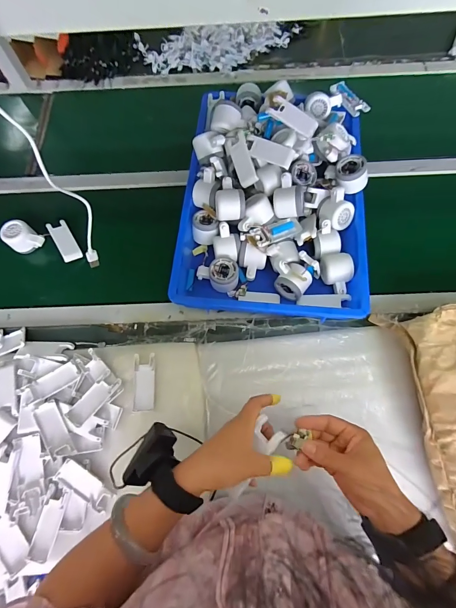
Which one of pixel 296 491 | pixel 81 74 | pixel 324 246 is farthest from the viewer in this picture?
pixel 81 74

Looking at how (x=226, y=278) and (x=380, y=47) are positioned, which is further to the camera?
(x=380, y=47)

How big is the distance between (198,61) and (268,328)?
778mm

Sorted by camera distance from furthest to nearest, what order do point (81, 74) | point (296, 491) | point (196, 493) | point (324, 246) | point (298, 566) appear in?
point (81, 74), point (324, 246), point (296, 491), point (196, 493), point (298, 566)

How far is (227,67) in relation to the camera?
884mm

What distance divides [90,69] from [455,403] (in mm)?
1181

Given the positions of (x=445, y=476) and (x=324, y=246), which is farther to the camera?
(x=324, y=246)

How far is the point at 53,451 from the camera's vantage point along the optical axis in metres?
0.533

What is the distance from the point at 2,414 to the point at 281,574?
1.665 feet

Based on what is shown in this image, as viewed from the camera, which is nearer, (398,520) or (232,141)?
(398,520)

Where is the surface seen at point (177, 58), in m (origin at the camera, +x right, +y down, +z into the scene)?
(-0.141, -0.686, 0.892)

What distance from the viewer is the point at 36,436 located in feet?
1.762

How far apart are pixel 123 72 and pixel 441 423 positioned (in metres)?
1.117

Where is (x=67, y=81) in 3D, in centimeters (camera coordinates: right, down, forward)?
(-44.6, -61.8, 88.9)

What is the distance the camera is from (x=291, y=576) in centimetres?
27.2

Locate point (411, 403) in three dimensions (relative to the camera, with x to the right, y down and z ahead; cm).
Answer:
(31.3, 16.9, 54.5)

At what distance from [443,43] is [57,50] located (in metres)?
1.079

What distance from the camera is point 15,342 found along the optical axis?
0.614 m

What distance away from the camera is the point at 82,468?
0.536m

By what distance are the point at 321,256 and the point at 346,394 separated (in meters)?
0.267

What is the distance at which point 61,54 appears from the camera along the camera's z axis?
90.2 cm

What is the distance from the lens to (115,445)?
1.807 feet

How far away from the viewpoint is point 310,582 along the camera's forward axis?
0.269 metres
